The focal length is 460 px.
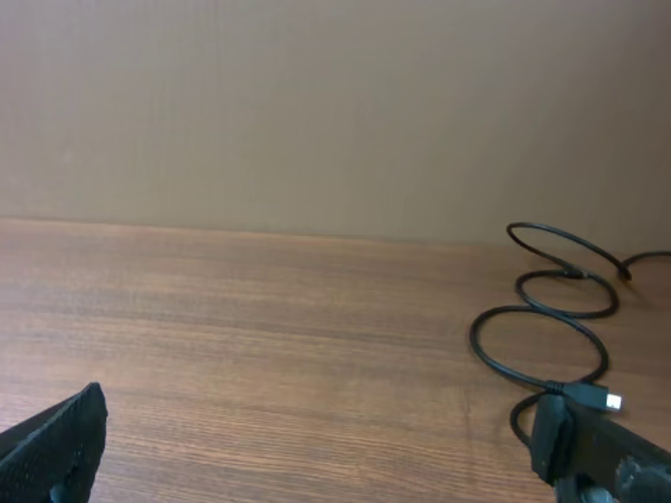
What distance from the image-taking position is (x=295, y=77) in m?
0.556

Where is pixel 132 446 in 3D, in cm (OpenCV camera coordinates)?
(-14.1, 13.5, 31.0)

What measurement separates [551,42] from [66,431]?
58.6 centimetres

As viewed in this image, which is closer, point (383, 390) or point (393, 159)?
point (383, 390)

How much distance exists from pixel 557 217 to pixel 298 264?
342 mm

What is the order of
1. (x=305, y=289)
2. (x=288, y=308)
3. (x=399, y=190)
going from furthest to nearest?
(x=399, y=190) → (x=305, y=289) → (x=288, y=308)

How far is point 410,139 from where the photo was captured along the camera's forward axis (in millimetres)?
574

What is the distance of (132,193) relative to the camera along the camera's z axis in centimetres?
64.5

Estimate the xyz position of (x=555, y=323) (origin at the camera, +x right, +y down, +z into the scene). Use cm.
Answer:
(22.1, 7.2, 45.9)

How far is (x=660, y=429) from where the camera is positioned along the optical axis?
0.337 m

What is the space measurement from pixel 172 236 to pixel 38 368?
11.05 inches

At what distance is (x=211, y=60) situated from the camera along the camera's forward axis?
557 millimetres

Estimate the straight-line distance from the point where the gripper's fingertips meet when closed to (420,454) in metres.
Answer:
0.248

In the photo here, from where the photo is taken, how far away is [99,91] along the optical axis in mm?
588

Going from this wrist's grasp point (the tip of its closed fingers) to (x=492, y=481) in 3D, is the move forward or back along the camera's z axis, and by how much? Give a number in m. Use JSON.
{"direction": "forward", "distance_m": 0.199}

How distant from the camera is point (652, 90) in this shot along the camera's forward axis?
1.710 feet

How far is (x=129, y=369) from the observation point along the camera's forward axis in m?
0.381

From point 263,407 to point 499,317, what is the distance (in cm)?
25.9

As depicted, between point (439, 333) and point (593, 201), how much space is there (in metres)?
0.305

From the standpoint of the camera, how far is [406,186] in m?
0.601

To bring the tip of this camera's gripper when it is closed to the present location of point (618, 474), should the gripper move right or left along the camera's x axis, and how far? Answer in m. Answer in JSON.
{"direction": "right", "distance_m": 0.047}

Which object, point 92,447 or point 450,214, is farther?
point 450,214

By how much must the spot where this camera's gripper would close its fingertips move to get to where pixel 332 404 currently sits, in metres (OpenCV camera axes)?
(0.000, 0.084, 0.256)

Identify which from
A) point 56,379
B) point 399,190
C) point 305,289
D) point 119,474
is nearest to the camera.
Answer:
point 119,474

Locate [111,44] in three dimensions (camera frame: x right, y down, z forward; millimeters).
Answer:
(-283, -262, 560)

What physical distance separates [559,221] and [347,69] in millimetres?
337

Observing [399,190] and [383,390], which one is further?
[399,190]
